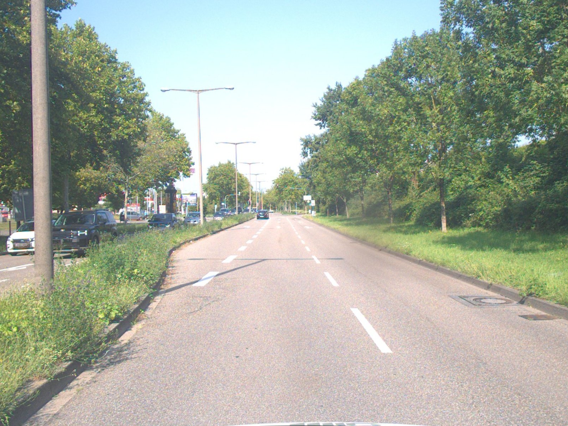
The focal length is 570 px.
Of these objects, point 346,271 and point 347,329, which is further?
point 346,271

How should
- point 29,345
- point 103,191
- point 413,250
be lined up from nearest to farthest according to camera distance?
point 29,345, point 413,250, point 103,191

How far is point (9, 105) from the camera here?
974 inches

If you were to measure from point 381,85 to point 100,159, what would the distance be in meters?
23.8

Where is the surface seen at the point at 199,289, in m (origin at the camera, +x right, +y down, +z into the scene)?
(-1.75, 1.50, 11.93)

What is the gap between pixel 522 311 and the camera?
913 cm

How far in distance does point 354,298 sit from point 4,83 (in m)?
20.5

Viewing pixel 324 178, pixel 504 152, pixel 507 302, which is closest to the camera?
pixel 507 302

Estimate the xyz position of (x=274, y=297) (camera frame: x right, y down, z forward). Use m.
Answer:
(-0.18, 1.49, 10.64)

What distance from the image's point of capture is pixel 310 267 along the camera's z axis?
54.7 feet

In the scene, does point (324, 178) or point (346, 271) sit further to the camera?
point (324, 178)

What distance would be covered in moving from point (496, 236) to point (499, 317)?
14.7m

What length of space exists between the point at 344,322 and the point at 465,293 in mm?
4074

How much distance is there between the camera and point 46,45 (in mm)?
7469

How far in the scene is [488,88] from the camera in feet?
48.9

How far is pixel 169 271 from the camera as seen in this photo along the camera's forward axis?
50.2 feet

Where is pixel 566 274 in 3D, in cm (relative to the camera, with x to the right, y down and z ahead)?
(523, 109, 1046)

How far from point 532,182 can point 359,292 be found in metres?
20.0

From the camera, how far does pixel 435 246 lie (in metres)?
20.0

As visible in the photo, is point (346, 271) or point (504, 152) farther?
point (504, 152)

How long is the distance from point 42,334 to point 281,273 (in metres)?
9.72

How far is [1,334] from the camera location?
5.20 meters

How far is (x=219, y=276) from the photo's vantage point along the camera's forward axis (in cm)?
1426
